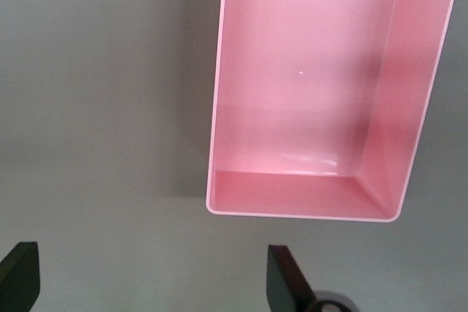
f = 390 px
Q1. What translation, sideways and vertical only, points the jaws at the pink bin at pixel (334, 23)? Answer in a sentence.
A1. Slide 21.2 cm to the right and 13.3 cm up.

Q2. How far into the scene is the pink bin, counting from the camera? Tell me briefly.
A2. 50.1 cm.

